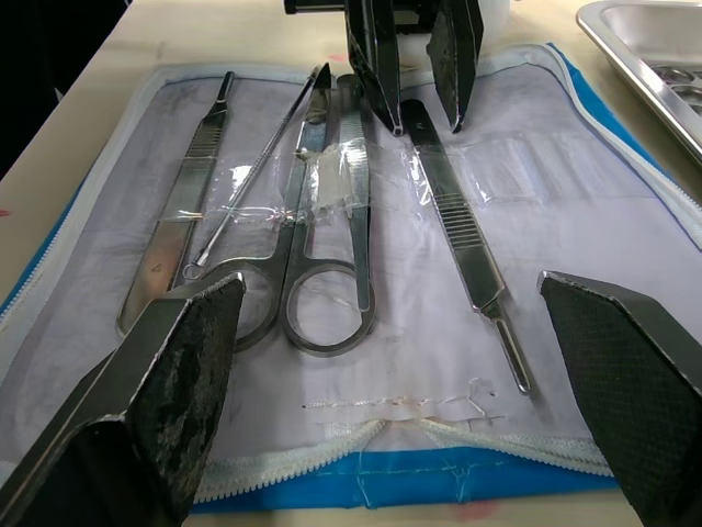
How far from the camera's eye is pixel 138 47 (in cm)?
20.2

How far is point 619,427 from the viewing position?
69 mm

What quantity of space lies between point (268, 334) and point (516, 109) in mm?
115

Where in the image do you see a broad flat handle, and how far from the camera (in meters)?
(177, 236), 0.110 meters

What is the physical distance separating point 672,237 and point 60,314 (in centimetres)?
14.4

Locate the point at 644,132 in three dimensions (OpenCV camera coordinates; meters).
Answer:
(0.103, -0.044, 0.150)

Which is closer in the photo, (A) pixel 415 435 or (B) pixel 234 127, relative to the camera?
(A) pixel 415 435

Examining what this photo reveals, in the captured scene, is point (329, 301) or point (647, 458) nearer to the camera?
point (647, 458)

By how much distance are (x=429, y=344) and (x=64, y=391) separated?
7.3 centimetres

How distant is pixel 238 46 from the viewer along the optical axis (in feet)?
0.649

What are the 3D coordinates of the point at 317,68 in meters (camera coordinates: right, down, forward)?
(-0.013, -0.074, 0.168)

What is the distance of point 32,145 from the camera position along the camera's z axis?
146 millimetres

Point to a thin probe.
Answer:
(250, 177)

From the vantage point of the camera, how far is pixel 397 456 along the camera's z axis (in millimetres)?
77

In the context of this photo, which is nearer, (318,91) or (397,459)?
(397,459)

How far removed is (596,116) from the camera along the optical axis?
0.144 meters

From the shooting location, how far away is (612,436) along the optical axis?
0.071 m

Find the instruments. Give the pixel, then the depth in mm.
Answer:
[294, 209], 117 mm

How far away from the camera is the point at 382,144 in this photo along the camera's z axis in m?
0.139

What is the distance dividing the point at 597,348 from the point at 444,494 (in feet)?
0.122
